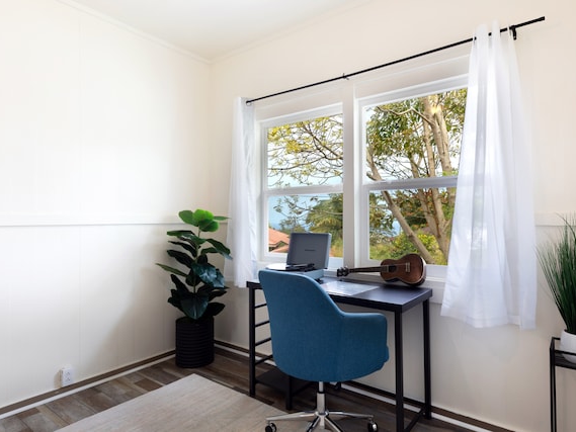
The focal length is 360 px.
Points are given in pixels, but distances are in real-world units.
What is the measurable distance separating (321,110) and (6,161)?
83.8 inches

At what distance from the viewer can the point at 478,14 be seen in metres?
2.02

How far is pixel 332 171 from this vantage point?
275 cm

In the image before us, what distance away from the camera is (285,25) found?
2827mm

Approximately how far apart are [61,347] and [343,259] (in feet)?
6.73

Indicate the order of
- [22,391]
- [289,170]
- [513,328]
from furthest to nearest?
[289,170], [22,391], [513,328]

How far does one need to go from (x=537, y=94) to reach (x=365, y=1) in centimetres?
129

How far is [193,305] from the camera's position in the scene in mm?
2796

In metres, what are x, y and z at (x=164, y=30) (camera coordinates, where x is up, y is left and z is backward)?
(1.51, 1.00, -2.94)

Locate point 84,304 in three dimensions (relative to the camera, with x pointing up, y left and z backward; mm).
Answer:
(-636, 1469, -2625)

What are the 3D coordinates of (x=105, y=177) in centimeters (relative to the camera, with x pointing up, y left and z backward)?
(29, 138, -275)

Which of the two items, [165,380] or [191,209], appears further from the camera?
[191,209]

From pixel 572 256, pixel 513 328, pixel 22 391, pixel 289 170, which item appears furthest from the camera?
pixel 289 170

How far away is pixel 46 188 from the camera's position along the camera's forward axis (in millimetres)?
2427

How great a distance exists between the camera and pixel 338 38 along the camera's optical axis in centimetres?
260

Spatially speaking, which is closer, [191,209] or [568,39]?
[568,39]

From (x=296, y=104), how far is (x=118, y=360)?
8.02 feet

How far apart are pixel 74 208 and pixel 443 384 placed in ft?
8.86

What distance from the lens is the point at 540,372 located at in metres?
1.83

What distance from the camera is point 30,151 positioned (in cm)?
236

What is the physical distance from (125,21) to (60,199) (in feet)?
4.82

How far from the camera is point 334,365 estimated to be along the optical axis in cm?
166

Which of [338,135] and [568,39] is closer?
[568,39]
